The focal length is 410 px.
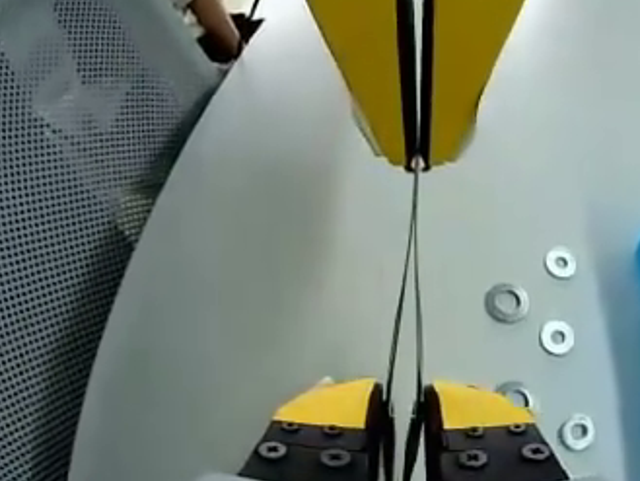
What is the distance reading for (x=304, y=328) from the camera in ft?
0.565

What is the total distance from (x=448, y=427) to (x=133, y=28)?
28.1 centimetres

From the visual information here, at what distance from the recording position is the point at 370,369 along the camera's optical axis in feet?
0.520

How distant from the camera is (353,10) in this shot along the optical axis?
7.8 centimetres

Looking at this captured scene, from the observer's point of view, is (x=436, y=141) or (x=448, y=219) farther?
(x=448, y=219)

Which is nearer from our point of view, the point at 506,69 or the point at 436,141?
the point at 436,141

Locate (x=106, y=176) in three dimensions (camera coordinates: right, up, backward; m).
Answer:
(-0.132, 0.034, -0.224)

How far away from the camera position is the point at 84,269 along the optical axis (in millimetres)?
207

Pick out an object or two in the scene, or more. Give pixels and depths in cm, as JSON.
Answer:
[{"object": "tweezers", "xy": [419, 310], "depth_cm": 17.0}, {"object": "washers", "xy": [506, 302], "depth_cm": 16.5}]

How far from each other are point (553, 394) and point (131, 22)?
1.038 ft

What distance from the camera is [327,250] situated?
193 mm

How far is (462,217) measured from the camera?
0.194 meters

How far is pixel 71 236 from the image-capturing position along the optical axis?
202 millimetres

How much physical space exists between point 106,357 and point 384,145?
165 mm

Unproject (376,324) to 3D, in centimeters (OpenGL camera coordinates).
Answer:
(2.3, -3.5, -16.9)

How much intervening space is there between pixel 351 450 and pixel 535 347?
0.112m

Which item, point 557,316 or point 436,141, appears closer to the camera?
point 436,141

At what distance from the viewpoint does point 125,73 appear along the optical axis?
0.763 feet
